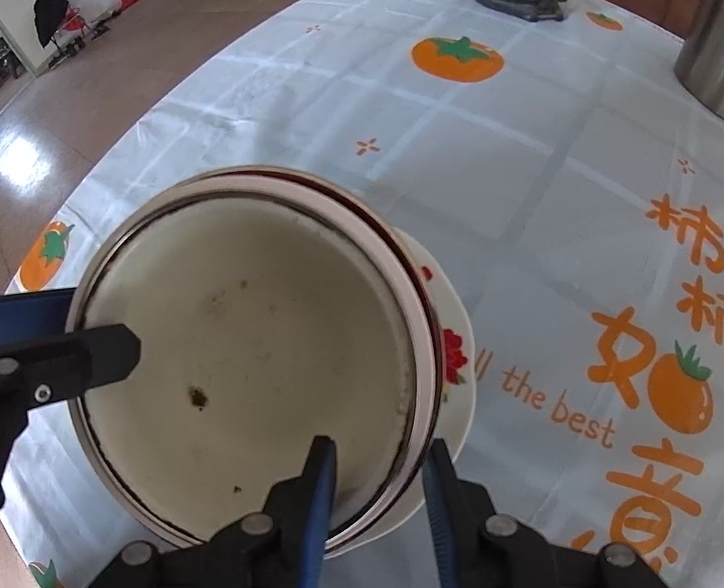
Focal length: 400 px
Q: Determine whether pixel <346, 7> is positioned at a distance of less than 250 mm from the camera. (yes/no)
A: No.
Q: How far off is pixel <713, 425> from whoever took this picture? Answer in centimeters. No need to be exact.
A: It's 17 cm away.
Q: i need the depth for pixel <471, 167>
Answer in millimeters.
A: 270 mm or so.
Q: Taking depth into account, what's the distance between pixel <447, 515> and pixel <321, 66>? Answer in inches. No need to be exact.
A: Around 16 in.
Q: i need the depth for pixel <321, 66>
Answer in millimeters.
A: Its depth is about 355 mm.
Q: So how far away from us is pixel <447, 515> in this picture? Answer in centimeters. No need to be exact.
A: Estimated at 8 cm.
